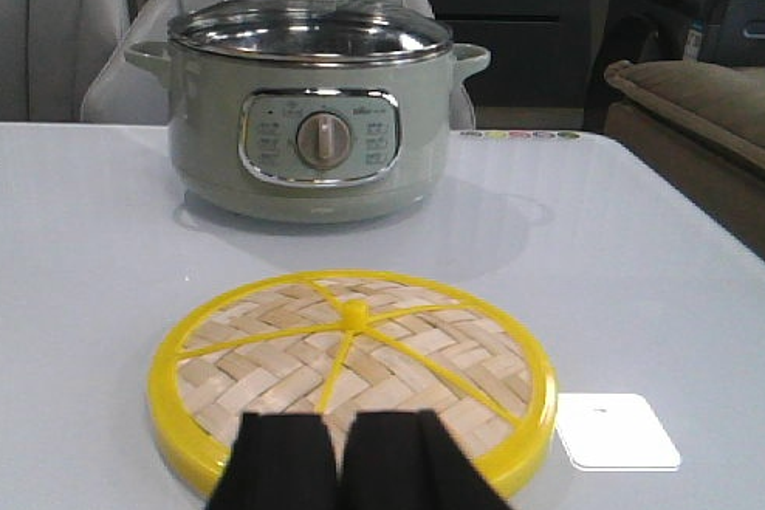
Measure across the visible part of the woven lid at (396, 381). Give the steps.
Physical size ~ 21.4 cm
Opposite edges: (150, 380), (553, 382)
Apparent size = sqrt((553 - 150)**2 + (382 - 380)**2) = 403 px
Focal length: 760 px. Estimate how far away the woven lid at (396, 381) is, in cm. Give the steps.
Distance = focal length * physical size / apparent size = 760 * 21.4 / 403 = 40.4 cm
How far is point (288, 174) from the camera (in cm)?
56.9
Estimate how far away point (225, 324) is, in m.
0.440
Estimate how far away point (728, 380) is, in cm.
45.4
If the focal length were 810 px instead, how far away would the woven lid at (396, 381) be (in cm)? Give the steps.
Distance = focal length * physical size / apparent size = 810 * 21.4 / 403 = 43.0 cm
